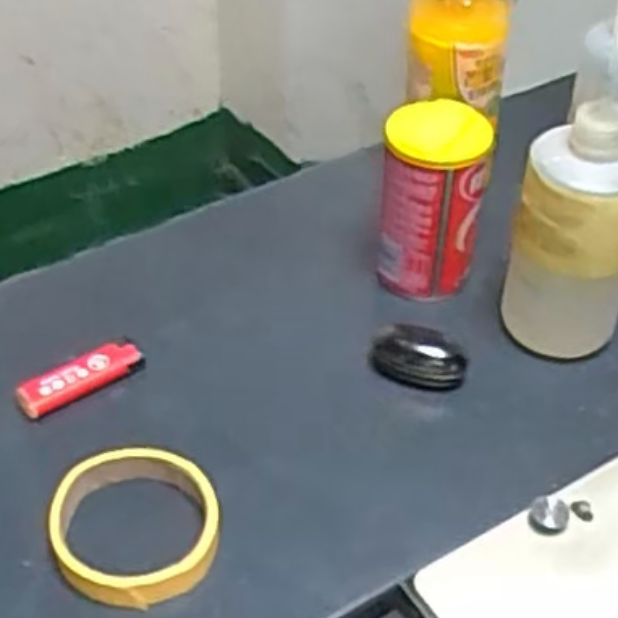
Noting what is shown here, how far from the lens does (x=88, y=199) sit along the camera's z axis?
1.89 metres

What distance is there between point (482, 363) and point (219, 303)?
0.588ft

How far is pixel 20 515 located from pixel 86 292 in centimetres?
18.1

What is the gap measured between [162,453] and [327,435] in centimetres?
10.1

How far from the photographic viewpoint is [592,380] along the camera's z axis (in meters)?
0.64

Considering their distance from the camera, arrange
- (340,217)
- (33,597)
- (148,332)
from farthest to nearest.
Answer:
(340,217)
(148,332)
(33,597)

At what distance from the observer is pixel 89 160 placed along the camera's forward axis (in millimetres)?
1863

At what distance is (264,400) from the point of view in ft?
2.06

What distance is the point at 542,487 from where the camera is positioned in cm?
56.4

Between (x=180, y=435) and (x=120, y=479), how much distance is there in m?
0.05

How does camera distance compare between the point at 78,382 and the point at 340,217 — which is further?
the point at 340,217

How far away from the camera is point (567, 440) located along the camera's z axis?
59.2 centimetres

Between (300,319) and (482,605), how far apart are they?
9.25 inches

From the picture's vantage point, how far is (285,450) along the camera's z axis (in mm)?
603

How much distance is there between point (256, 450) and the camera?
0.60m

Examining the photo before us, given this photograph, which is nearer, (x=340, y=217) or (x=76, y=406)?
(x=76, y=406)

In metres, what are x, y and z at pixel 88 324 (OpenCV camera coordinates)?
(-0.148, 0.010, 0.668)

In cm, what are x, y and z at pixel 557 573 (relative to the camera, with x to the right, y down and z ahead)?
(12.7, 13.5, 52.7)

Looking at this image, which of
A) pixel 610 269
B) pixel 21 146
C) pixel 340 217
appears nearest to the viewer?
pixel 610 269

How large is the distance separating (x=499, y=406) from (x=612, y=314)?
9.3 centimetres

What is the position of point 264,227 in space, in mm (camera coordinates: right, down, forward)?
(-33, -60, 738)

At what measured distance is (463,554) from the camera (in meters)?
0.54

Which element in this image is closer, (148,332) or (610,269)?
(610,269)
